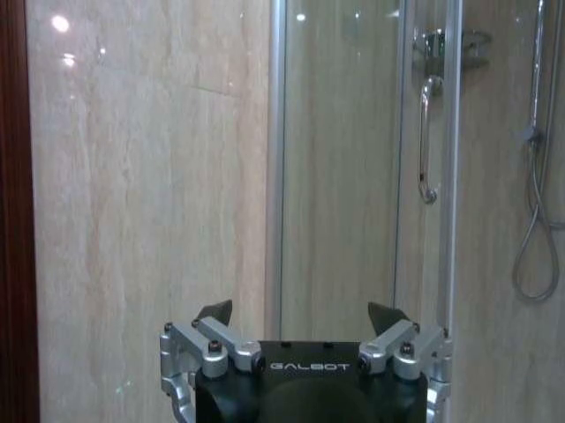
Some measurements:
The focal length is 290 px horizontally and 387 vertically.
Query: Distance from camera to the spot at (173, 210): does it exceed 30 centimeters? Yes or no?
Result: Yes.
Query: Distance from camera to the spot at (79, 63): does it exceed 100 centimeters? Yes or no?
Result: No.
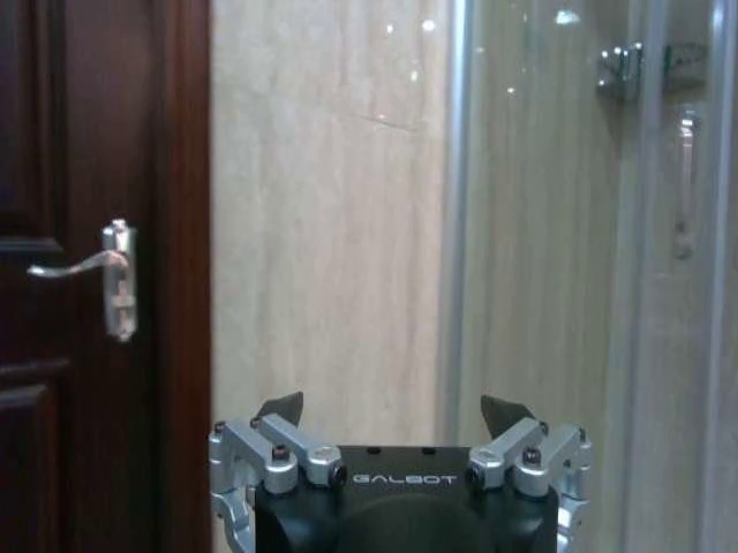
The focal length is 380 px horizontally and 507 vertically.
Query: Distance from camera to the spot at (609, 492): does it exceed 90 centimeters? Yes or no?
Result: Yes.
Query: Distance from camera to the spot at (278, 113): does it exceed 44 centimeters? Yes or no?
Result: Yes.
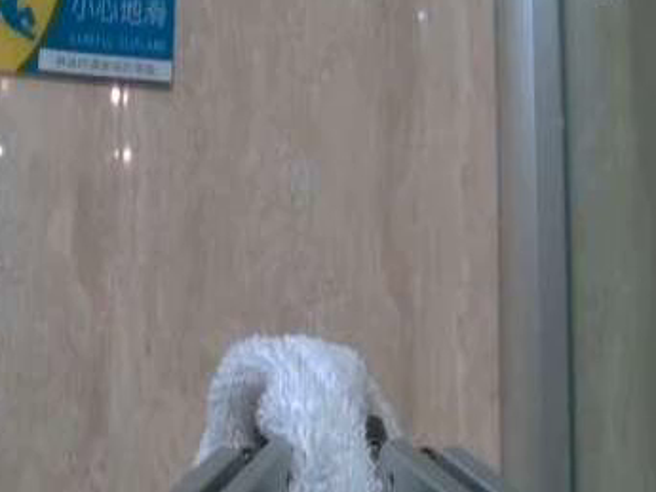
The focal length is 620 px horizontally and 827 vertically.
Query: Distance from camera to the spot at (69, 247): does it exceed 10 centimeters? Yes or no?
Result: Yes.
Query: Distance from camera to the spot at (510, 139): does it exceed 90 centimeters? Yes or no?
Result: No.
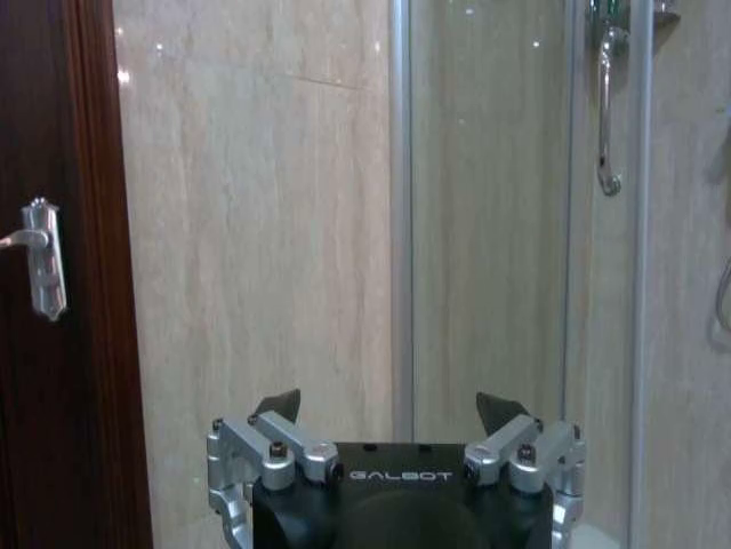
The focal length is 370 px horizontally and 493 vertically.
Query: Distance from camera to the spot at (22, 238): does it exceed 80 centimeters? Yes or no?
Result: No.
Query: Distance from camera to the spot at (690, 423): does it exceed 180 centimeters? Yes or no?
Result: No.
